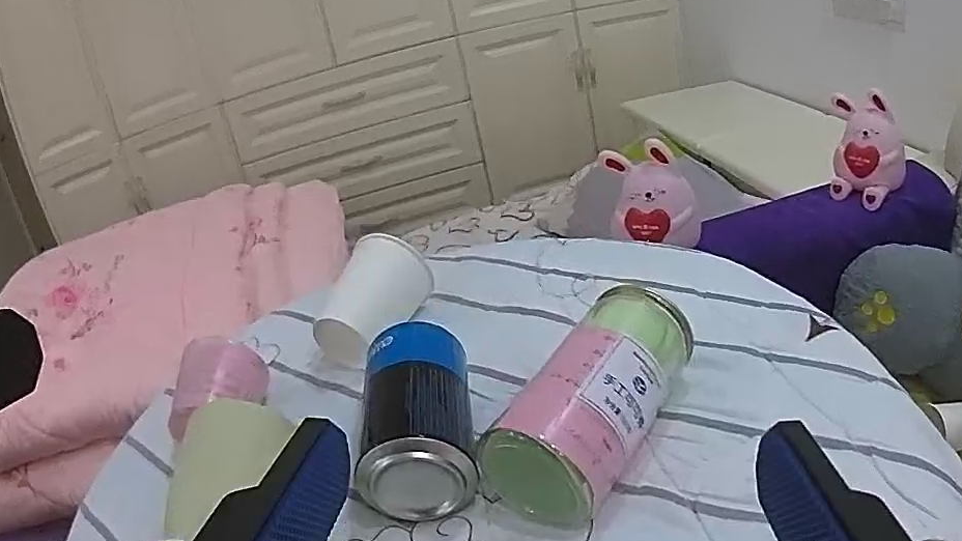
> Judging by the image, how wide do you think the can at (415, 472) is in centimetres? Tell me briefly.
5.7 centimeters wide.
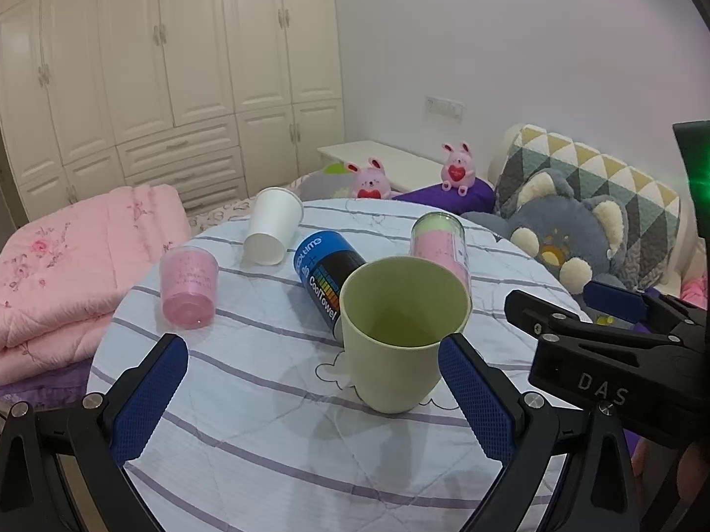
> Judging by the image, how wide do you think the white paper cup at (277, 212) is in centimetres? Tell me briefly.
5.7 centimeters wide.
